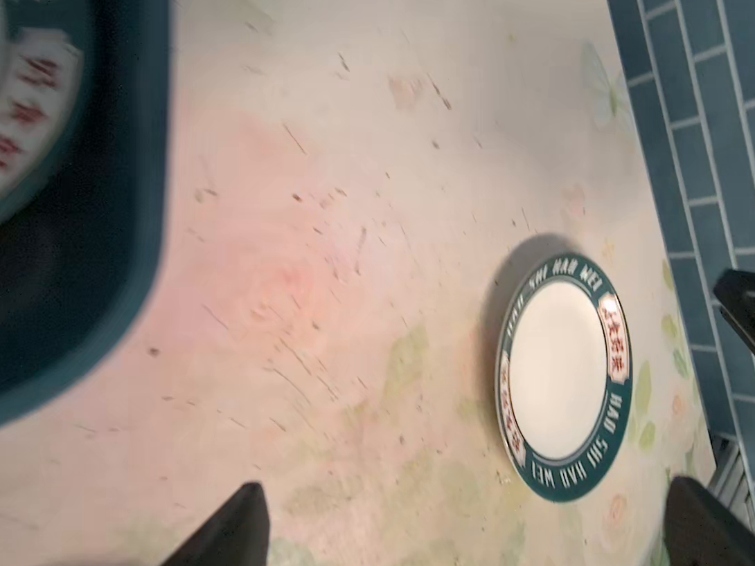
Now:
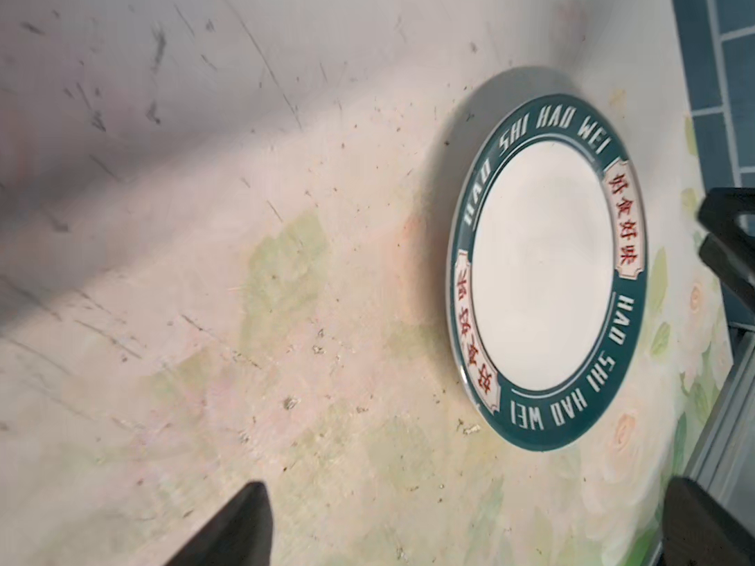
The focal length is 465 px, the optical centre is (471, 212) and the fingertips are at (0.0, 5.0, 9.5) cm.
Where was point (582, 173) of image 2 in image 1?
[583, 304]
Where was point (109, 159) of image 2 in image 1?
[337, 293]
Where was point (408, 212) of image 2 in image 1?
[472, 326]
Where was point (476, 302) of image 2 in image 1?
[511, 387]
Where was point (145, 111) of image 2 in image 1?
[354, 268]
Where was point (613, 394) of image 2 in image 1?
[606, 470]
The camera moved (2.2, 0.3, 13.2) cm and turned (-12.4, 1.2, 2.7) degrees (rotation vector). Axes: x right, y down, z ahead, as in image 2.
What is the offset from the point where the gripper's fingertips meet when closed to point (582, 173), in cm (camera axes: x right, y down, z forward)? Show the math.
Match in image 1: (583, 304)
Lens distortion: small, but non-square pixels can throw off triangulation
Depth by eye ≈ 28.4 cm
Right of the camera = (x - centre x) × depth / focal length = (582 - 471) × 28.4 / 465 = 6.8 cm
Down from the camera = (y - centre y) × depth / focal length = (173 - 212) × 28.4 / 465 = -2.4 cm
Offset = (right, down, depth) - fingertips = (6.8, -2.4, 28.4) - (0.0, 5.0, 9.5) = (6.8, -7.4, 18.9) cm
Between the fingers? no
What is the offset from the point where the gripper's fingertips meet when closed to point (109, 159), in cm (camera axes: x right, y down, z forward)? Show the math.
Match in image 1: (337, 293)
Lens distortion: small
Corrected for the turn = (337, 293) rotated by (12.4, -1.2, -2.7) degrees = (330, 198)
Parallax in x = 330 - 109 = 221 px
Pixels from centre = 330 - 471 = -141 px
Depth = (focal length × move right - pixels from centre × move ahead) / parallax = (465 × 2.2 - (-141) × 13.2) / 221 = (1023 - (-1861.2)) / 221 = 2884.2 / 221 = 13.1 cm
Right of the camera = (x - centre x) × depth / focal length = (109 - 471) × 13.1 / 465 = -10.2 cm
Down from the camera = (y - centre y) × depth / focal length = (159 - 212) × 13.1 / 465 = -1.5 cm
Offset = (right, down, depth) - fingertips = (-10.2, -1.5, 13.1) - (0.0, 5.0, 9.5) = (-10.2, -6.5, 3.6) cm
Between the fingers? no
